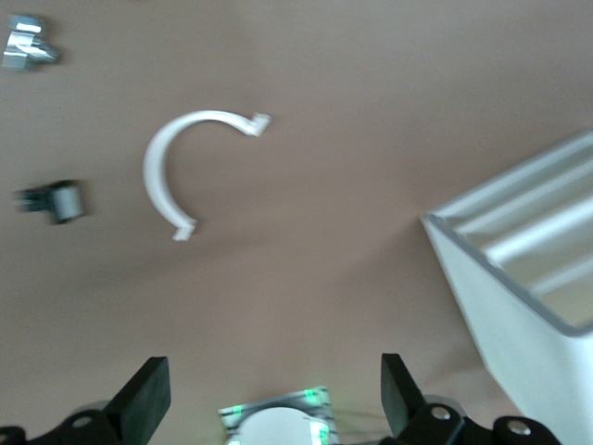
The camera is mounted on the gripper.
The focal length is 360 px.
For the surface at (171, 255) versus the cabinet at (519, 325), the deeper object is the surface at (171, 255).
